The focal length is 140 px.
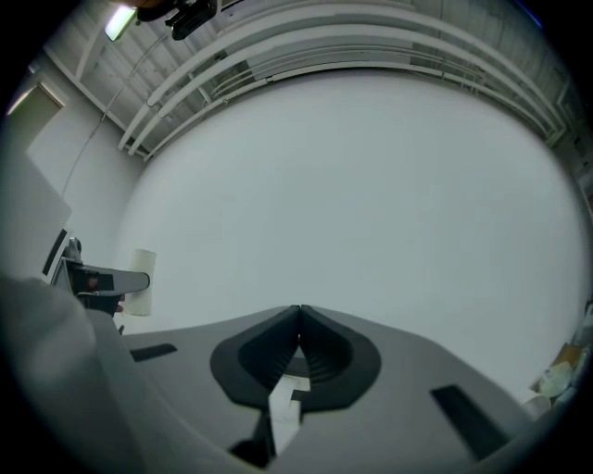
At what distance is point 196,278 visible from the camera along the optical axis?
0.338 m

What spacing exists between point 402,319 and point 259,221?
36.8cm

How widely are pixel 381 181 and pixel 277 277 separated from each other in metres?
0.321

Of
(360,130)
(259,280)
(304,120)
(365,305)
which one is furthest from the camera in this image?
(304,120)

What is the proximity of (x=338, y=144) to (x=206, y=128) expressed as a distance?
1063 mm

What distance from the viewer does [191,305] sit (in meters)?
0.316

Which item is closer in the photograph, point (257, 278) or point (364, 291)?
point (364, 291)

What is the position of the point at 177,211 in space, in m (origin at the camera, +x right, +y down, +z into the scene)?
(-0.511, -0.105, 0.480)

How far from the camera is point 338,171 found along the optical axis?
32.9cm

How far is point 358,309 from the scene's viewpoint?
0.739ft

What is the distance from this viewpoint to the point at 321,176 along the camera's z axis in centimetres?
33.6

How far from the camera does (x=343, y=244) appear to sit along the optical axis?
0.883 feet

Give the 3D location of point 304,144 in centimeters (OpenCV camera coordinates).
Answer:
(1.9, -29.2, 40.0)

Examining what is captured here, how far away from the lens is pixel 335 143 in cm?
36.9

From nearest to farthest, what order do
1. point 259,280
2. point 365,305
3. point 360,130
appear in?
point 365,305 → point 259,280 → point 360,130

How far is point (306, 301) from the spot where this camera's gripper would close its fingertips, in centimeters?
16.4

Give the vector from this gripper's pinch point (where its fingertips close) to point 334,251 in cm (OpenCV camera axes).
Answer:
(7.9, -2.3, 16.3)

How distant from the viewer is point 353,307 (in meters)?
0.228

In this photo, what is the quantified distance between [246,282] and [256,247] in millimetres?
84

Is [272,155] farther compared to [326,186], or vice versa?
[272,155]

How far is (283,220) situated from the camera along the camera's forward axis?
12.65 inches

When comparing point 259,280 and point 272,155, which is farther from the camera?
point 272,155

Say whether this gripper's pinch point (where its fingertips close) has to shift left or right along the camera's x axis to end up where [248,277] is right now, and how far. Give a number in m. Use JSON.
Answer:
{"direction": "left", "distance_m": 0.104}

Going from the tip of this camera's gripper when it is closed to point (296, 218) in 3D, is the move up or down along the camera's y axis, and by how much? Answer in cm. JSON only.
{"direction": "up", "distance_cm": 9.4}

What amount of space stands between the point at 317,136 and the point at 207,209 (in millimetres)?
439

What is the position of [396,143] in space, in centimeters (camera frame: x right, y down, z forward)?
(29.2, -27.9, 32.2)

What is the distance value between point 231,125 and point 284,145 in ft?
1.734
